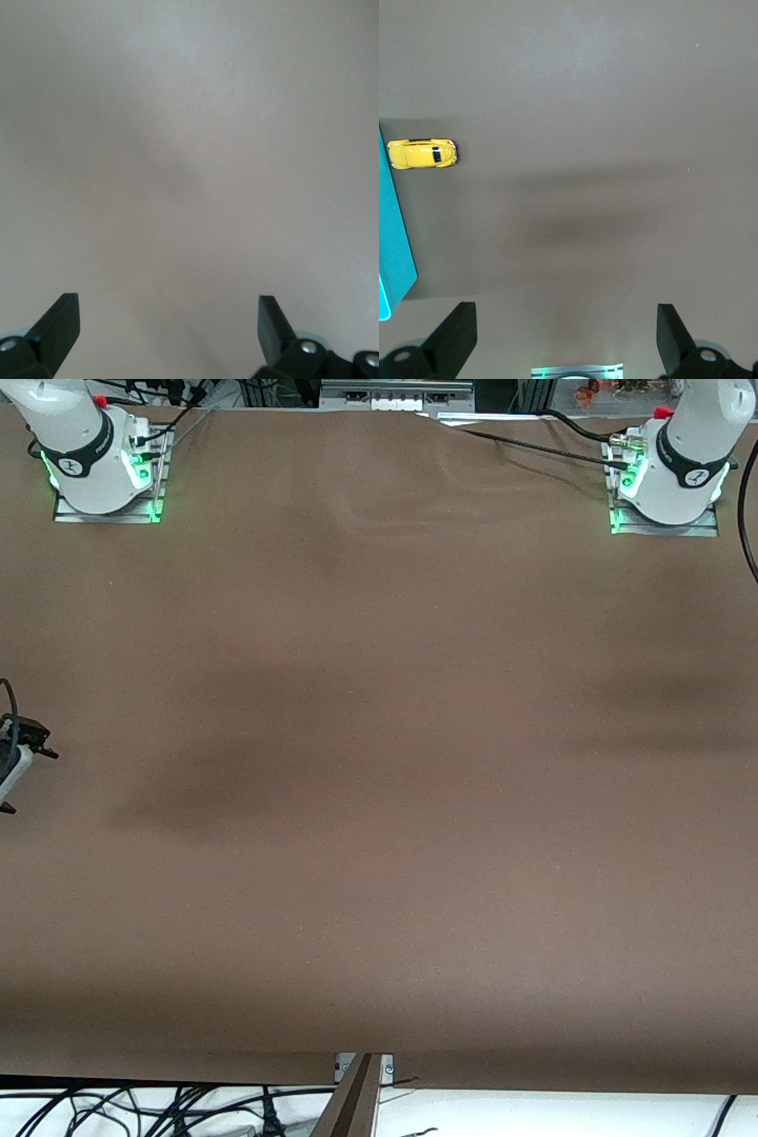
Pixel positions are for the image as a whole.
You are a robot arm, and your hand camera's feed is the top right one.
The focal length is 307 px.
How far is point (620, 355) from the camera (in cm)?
64.6
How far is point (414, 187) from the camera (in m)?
0.532
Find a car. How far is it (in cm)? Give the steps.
Position in the image: (423, 154)
Edges: (389, 155), (458, 151)
Apparent size = sqrt((458 - 389)^2 + (155 - 151)^2) = 69 px
Real size ≈ 11.1 cm
Distance = focal length * real size / apparent size = 307 * 11.1 / 69 = 49.4 cm
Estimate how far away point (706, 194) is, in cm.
54.0
